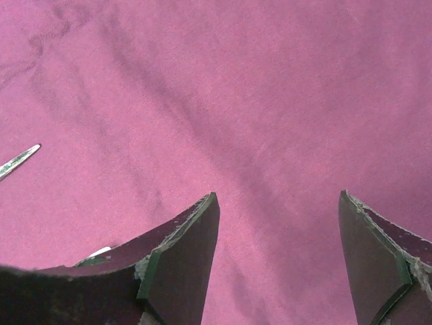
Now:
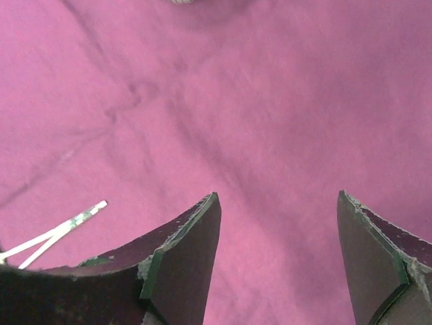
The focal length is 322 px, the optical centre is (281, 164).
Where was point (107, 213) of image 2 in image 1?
[41, 157]
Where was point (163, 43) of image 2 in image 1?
out of view
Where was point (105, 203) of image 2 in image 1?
[38, 146]
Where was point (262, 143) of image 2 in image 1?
[209, 70]
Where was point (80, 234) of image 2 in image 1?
[12, 182]
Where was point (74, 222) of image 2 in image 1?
[4, 170]
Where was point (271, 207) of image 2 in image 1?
[223, 141]
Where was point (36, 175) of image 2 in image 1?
out of view
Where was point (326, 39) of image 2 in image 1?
out of view
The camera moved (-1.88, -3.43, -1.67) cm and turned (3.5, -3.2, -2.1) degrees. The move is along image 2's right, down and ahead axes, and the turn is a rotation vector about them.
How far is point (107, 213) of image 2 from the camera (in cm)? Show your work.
Same point in image 1: (41, 157)
Lens distortion: small
Without the rotation = (41, 157) rotated by (-3.5, 3.2, 2.1) degrees = (68, 168)
Parallax in y = 168 - 213 = -45 px
Pixels from centre = 168 - 164 = 4 px
Depth = (focal length * move down - pixels from centre * move ahead) / parallax = (322 * (-3.43) - 4 * (-1.67)) / (-45) = (-1104.46 - (-6.68)) / (-45) = -1097.78 / (-45) = 24.4 cm
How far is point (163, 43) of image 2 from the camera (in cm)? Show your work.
Same point in image 1: out of view, so can't triangulate
Depth ≈ 23.3 cm
